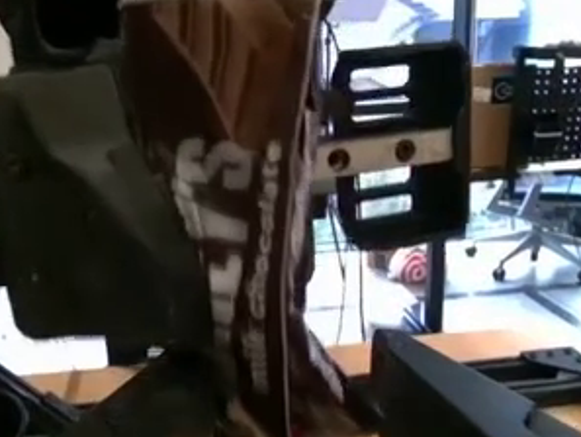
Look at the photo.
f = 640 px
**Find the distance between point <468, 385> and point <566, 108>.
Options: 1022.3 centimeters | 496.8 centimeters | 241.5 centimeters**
241.5 centimeters

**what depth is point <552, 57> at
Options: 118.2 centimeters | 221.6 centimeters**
221.6 centimeters

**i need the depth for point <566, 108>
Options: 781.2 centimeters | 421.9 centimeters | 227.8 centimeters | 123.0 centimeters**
227.8 centimeters

